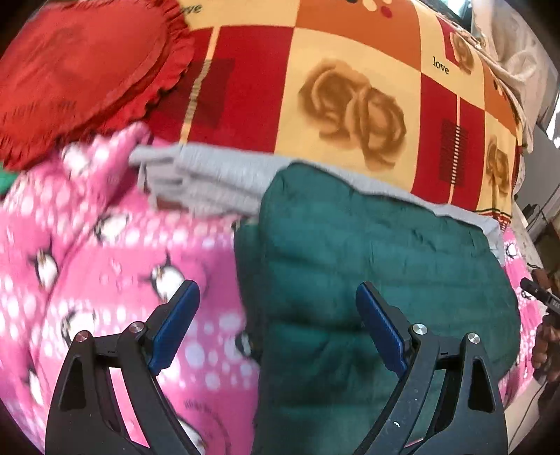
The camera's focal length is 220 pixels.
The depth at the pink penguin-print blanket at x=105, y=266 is 18 cm.
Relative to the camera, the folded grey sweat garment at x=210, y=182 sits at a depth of 23 cm.
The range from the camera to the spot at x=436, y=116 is 31 cm.
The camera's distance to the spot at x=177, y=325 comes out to 8 cm.
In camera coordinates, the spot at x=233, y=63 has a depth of 26 cm.
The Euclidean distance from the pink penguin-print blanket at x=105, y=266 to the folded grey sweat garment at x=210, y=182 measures 15 cm.
